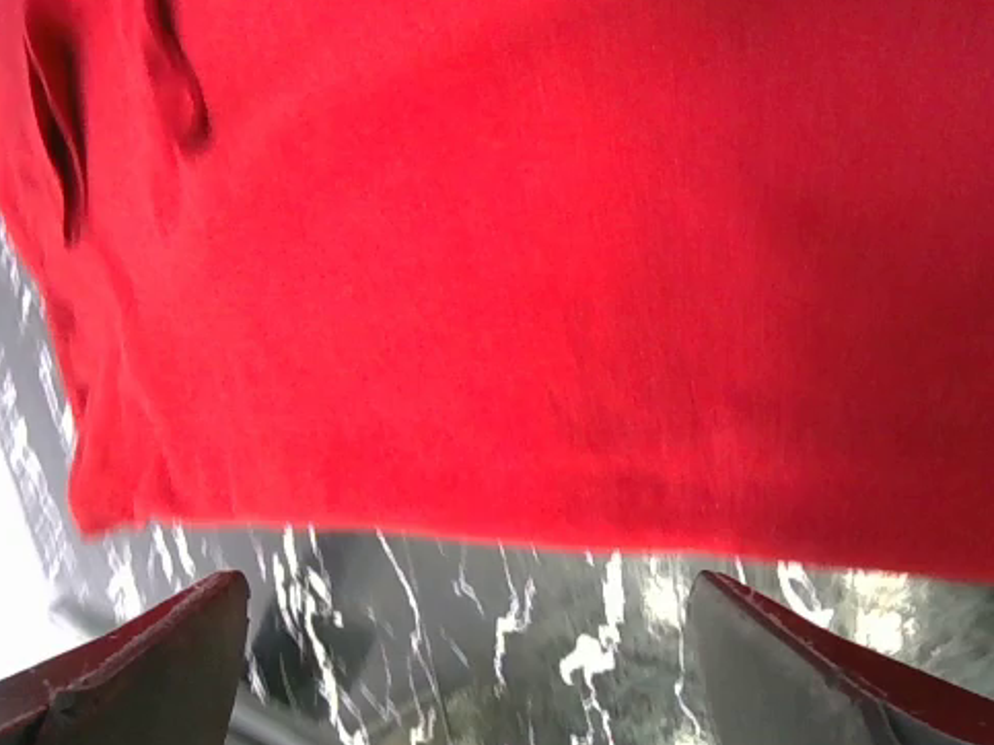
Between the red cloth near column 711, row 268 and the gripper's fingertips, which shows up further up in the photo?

The red cloth near column 711, row 268

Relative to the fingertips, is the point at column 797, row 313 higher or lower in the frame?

Higher

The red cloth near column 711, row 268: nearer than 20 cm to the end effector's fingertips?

Yes

